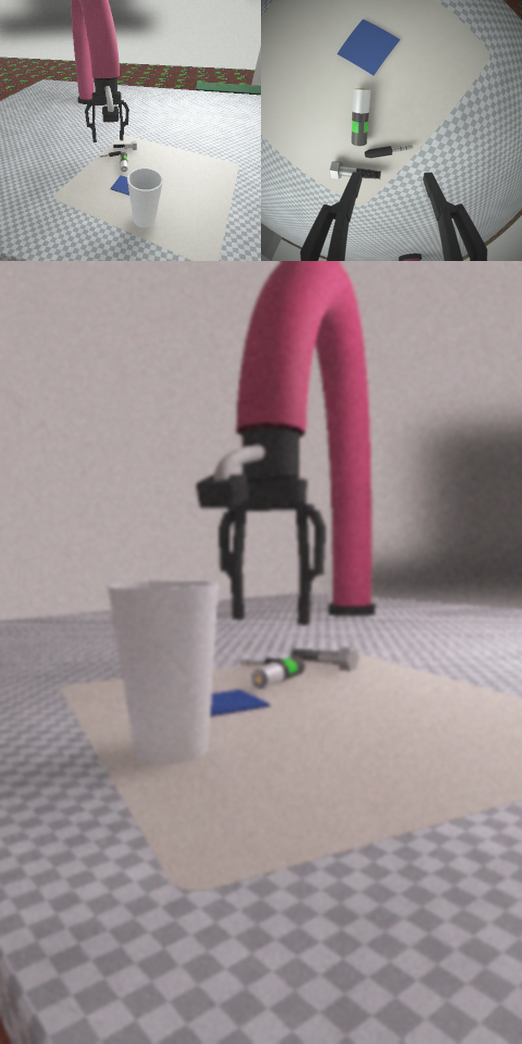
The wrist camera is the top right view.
Ignoring left-right and up-down, how far ahead of the fingers along the gripper's axis is the tile? Use inches. Leave out the unit.
1.9
Compute the left/right, up/down and forward/back components of the move to the plug, in the hand frame. Use inches.
0.4 left, then 0.5 up, then 1.5 forward
I need to center on the battery. Shift left or right?
left
Give the lateral move that would center the gripper on the tile. Use inches.
1.1 left
